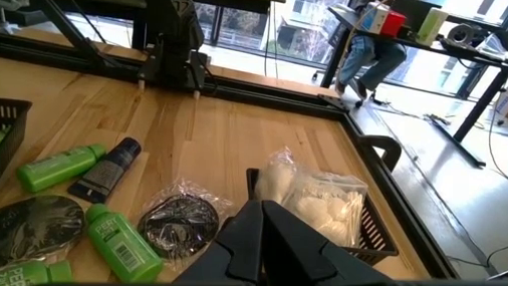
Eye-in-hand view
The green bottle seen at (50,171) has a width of 3 centimetres.
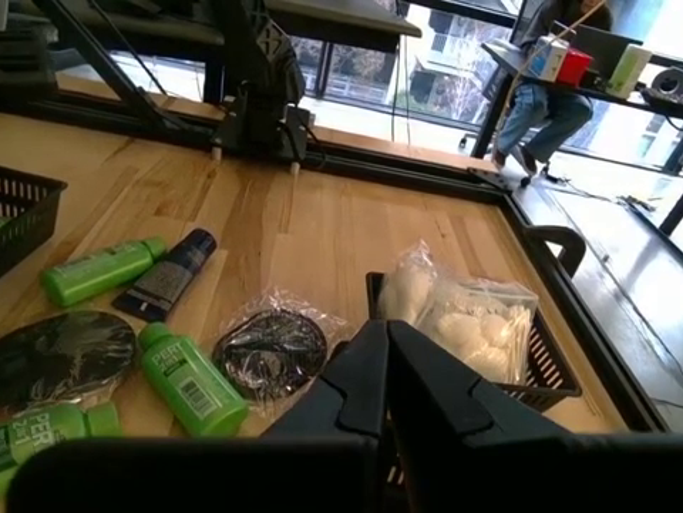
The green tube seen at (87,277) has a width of 3 centimetres.
